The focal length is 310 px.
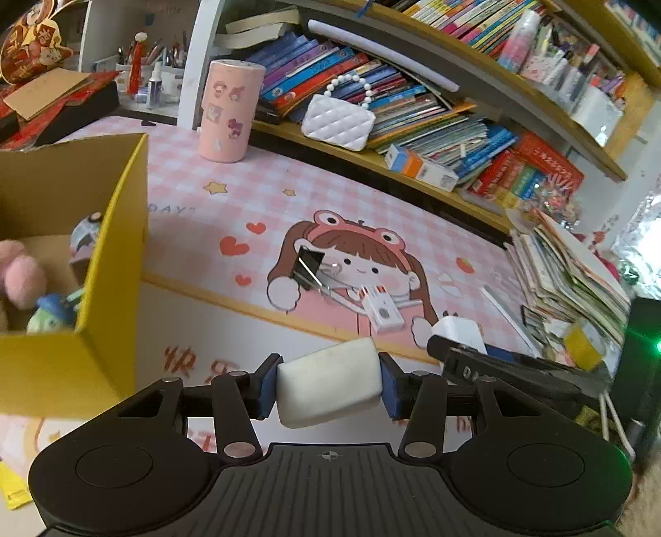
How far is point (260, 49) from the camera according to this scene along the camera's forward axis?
47.4 centimetres

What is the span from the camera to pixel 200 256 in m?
0.30

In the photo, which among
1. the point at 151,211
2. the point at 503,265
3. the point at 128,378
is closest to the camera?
the point at 128,378

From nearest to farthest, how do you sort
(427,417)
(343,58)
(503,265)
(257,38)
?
1. (427,417)
2. (257,38)
3. (343,58)
4. (503,265)

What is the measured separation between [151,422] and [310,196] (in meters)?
0.44

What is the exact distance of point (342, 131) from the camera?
52.2cm

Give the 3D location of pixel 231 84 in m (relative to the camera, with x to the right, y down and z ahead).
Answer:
(-0.145, -0.290, 0.360)

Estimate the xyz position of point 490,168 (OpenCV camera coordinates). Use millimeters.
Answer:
(352, -261, 588)

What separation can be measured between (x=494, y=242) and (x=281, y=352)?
0.60 metres

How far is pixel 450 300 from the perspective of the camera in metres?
0.40

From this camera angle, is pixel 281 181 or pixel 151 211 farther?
pixel 281 181

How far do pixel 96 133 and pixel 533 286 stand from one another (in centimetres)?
86.5

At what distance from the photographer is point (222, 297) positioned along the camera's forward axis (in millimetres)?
281

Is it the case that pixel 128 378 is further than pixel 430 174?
No

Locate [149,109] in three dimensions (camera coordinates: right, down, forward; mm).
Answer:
(-427, -412, 540)

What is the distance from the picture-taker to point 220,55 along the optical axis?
1.481ft

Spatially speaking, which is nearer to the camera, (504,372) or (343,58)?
(504,372)

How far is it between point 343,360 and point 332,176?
476mm

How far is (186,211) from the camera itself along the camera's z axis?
0.35 meters

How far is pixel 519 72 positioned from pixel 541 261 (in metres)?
0.38

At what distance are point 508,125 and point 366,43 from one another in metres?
0.40

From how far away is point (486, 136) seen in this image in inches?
21.81

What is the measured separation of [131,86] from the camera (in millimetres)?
438
